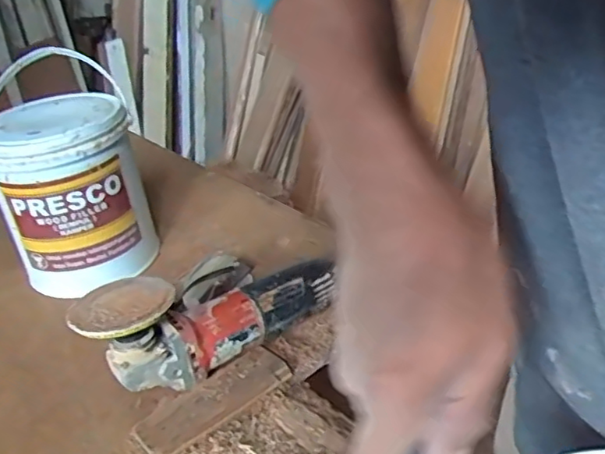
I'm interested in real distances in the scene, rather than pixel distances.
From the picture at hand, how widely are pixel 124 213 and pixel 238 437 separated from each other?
1.097 ft

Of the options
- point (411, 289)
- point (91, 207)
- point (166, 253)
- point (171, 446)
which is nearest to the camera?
point (411, 289)

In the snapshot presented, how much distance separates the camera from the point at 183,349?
1.885ft

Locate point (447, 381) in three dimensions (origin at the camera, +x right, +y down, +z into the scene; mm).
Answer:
(58, 62, 253)

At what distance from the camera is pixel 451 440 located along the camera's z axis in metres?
0.263

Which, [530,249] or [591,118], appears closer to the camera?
[591,118]

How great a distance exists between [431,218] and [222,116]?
2.557 meters

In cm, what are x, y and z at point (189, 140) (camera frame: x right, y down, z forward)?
(-52.5, -39.8, 284.7)

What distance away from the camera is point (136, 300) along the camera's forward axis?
557mm

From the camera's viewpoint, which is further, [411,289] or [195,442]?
[195,442]

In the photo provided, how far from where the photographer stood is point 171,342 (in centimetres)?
57.7

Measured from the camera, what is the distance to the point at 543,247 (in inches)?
10.92

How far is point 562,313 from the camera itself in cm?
29.3

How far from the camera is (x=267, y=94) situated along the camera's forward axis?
234.0 centimetres

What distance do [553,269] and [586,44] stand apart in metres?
0.116

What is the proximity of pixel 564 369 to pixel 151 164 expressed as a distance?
803 mm

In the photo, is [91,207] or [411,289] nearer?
[411,289]

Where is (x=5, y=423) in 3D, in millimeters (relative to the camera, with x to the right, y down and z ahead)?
(-298, 196, 608)

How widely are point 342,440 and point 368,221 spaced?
0.320 metres

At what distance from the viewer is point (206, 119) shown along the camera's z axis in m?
2.743

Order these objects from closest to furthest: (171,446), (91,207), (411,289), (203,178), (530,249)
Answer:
(411,289) < (530,249) < (171,446) < (91,207) < (203,178)

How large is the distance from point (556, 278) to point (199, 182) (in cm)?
77.3

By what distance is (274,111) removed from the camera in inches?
90.61
